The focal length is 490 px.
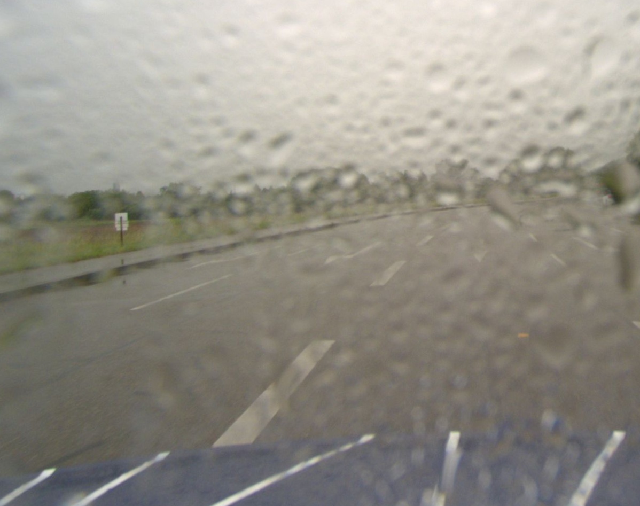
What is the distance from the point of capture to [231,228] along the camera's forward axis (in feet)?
80.9

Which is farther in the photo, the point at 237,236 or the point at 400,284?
the point at 237,236

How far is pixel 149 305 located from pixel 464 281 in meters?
5.32

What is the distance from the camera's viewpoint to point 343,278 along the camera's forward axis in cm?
1001

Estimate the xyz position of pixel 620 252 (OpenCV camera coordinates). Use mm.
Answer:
(7389, 102, 10690)

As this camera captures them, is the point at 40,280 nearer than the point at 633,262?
No

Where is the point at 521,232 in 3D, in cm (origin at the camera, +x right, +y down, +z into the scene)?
(752, -68, 1710)

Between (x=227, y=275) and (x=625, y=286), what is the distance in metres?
8.28

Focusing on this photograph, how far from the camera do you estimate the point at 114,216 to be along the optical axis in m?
18.3

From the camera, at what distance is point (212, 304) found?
8.86 m

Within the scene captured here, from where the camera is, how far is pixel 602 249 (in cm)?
1144

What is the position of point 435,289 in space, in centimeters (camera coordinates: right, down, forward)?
(199, 63, 820)

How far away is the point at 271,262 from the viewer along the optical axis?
13732 millimetres

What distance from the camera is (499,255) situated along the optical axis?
38.9 ft

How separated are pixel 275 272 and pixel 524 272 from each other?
18.2ft

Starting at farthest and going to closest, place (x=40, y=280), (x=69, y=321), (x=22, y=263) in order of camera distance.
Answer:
(x=22, y=263) → (x=40, y=280) → (x=69, y=321)

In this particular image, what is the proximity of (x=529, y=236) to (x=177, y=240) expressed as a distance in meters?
13.1

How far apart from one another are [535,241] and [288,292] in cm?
869

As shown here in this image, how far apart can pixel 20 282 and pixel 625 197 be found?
3664 centimetres

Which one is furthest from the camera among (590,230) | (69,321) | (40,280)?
(590,230)

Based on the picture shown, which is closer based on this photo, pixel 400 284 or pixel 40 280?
pixel 400 284

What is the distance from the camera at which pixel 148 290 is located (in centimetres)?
1099

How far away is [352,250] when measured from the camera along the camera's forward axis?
14843 mm
